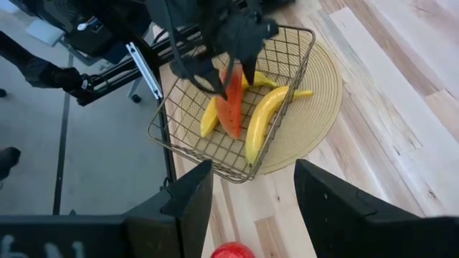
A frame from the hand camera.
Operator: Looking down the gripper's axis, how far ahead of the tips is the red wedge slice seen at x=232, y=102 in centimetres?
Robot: 34.8
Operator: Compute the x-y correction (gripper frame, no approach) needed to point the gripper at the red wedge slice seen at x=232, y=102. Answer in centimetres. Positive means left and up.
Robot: [1.1, -5.4]
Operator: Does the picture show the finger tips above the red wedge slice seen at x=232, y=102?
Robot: no
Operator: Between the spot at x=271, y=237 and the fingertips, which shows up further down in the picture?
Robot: the spot at x=271, y=237
